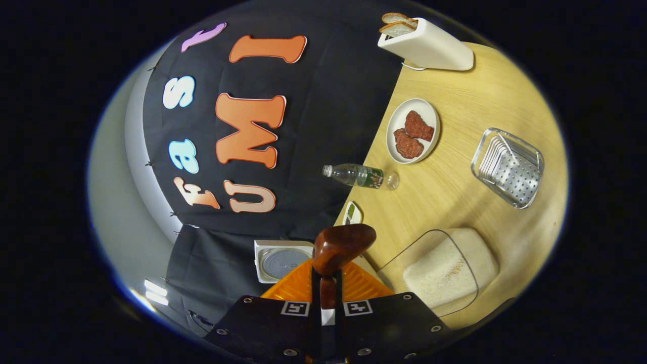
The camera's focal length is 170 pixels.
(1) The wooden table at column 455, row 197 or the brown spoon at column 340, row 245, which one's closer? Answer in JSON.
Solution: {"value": "brown spoon"}
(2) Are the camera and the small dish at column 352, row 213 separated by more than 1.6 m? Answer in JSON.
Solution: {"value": false}
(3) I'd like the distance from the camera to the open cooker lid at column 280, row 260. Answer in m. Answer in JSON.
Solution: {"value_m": 0.484}
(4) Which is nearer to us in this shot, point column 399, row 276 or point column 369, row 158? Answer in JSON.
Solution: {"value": "point column 399, row 276"}
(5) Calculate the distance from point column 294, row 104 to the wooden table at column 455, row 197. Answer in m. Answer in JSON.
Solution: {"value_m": 0.594}
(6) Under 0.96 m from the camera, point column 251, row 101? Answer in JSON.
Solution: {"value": true}
